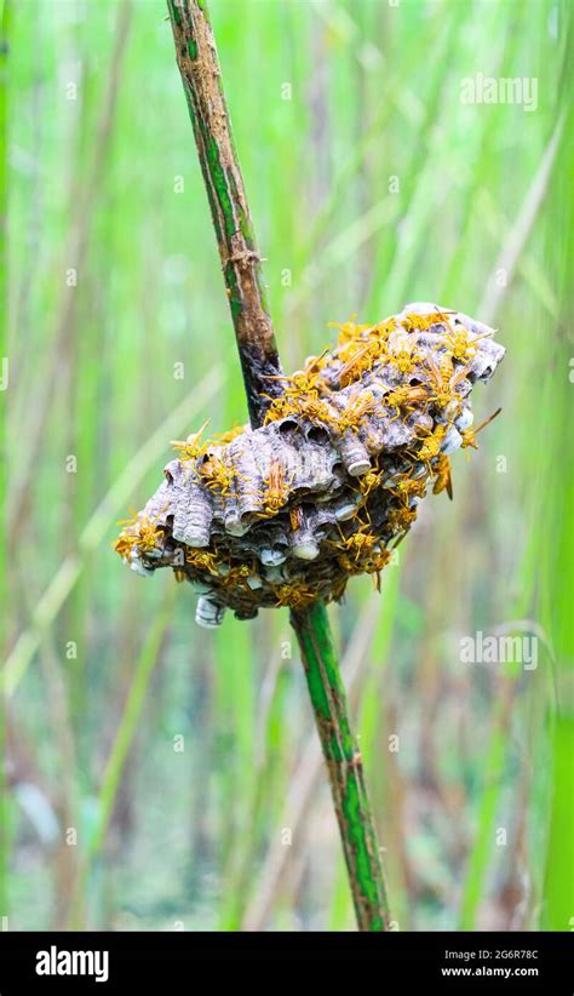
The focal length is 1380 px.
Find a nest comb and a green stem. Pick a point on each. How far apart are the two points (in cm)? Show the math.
Nest comb: at (319, 470), depth ≈ 29.6 cm
Green stem: at (344, 767), depth ≈ 32.4 cm
Offset across the image ≈ 7.0 cm
Depth offset = 32.4 − 29.6 = 2.8 cm
Total distance = √(offset across the image² + depth offset²) = √(7.0² + 2.8²) = 7.5 cm
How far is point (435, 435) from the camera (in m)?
0.302
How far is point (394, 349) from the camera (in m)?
0.310
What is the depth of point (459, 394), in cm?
30.5
